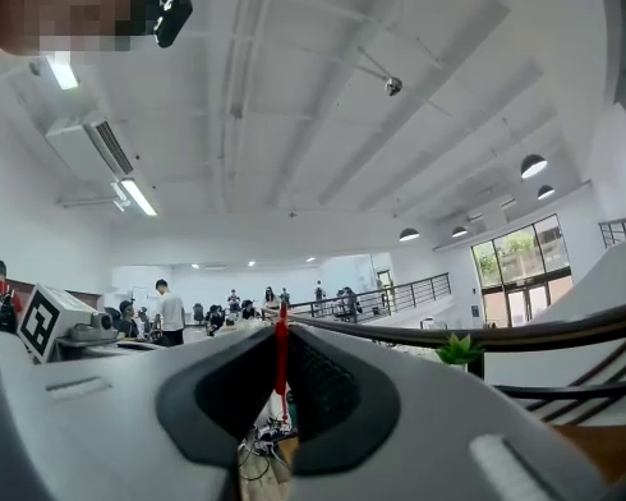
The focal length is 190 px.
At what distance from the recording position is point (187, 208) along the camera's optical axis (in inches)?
163.65

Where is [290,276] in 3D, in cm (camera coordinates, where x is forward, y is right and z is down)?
(644.3, -74.1, 88.7)

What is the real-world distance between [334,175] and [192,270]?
562.4cm

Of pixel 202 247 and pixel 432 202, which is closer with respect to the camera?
pixel 202 247

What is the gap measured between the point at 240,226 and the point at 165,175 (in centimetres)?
225.5

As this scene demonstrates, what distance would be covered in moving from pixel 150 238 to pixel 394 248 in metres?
7.308

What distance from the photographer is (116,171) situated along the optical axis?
1588 mm

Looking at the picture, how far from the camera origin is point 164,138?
2.060m

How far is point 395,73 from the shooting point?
2072 millimetres

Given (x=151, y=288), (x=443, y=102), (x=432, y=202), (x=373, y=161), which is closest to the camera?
(x=443, y=102)

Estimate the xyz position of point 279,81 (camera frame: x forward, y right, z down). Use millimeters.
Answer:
(1921, -371, -2171)

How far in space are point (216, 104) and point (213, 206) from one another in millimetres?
3004

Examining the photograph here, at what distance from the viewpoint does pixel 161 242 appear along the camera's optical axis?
154.36 inches

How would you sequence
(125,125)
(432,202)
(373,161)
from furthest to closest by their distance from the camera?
(432,202) > (373,161) > (125,125)

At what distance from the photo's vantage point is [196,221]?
430.8cm

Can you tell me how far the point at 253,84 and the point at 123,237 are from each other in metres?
4.749

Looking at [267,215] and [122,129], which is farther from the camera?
[267,215]

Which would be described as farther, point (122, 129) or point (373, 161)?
point (373, 161)

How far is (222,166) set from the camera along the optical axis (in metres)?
2.915

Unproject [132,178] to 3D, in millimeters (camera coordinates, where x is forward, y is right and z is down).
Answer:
(1856, -2470, -964)

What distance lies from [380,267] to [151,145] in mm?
6884

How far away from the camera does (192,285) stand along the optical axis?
5.928 meters

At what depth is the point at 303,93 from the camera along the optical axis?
2.213 meters
